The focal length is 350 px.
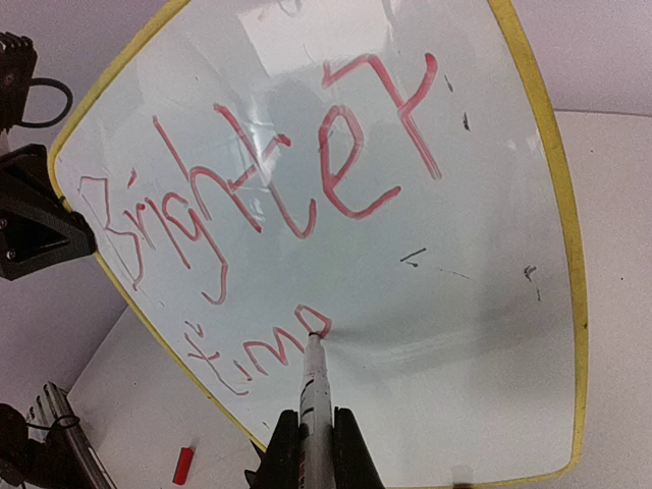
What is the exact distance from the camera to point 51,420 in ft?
1.350

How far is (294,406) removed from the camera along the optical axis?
0.590 feet

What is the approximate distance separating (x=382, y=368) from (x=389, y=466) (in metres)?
0.101

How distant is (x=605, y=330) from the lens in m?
0.221

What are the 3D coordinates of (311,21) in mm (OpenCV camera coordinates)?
(-2, -62, 84)

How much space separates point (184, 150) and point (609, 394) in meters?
0.318

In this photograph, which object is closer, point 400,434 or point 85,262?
point 400,434

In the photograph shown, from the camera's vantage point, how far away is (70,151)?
13.6 centimetres

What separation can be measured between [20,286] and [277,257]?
21.52 inches

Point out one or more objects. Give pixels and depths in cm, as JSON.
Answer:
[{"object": "whiteboard", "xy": [438, 307], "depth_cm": 11.9}, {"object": "marker", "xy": [317, 391], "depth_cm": 10.6}]

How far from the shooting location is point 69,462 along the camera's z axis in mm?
331

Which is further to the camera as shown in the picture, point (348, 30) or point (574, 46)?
point (574, 46)

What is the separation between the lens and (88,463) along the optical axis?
33.8cm

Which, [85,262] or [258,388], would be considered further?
[85,262]

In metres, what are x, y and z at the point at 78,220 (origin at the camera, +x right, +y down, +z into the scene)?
(-0.127, -0.013, 0.157)

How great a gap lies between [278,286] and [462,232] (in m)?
0.072

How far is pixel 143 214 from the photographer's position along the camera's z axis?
0.460 ft

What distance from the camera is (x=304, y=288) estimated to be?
133mm
